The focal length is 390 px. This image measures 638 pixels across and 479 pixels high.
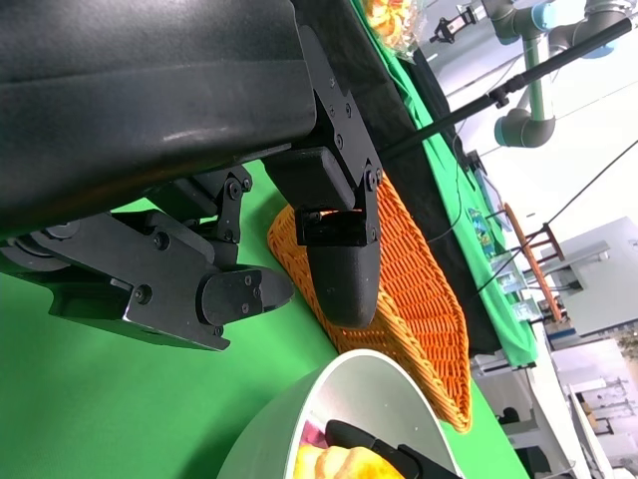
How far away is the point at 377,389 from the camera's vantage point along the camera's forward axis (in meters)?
0.303

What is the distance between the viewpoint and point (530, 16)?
1120 millimetres

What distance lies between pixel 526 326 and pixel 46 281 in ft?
3.632

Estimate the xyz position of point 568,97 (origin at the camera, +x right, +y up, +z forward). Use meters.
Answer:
(1.013, 0.598, 1.611)

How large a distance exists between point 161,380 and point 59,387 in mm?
53

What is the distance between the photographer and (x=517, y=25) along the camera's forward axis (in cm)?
115.4

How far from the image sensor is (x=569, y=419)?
1340mm

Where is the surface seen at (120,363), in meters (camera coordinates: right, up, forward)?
(-0.109, -0.065, 0.205)

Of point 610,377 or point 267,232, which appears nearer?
point 267,232

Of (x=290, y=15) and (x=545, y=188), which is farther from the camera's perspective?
(x=545, y=188)

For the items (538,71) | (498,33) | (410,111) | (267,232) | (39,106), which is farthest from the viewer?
(498,33)

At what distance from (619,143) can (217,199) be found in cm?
201.6

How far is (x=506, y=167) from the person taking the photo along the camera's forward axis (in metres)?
1.802

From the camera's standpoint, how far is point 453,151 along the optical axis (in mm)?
1056

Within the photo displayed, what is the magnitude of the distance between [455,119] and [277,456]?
75.7 centimetres

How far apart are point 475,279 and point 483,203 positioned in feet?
1.355

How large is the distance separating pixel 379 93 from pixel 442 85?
1.001 metres

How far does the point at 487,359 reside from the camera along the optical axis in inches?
39.31

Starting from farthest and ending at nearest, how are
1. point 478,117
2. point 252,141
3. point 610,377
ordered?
point 610,377 > point 478,117 > point 252,141

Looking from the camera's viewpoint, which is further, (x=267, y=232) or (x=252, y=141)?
(x=267, y=232)

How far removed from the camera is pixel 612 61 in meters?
1.515

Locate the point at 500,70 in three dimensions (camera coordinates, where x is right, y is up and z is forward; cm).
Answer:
(71.3, 69.4, 157.8)

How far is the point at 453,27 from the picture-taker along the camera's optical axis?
47.55 inches
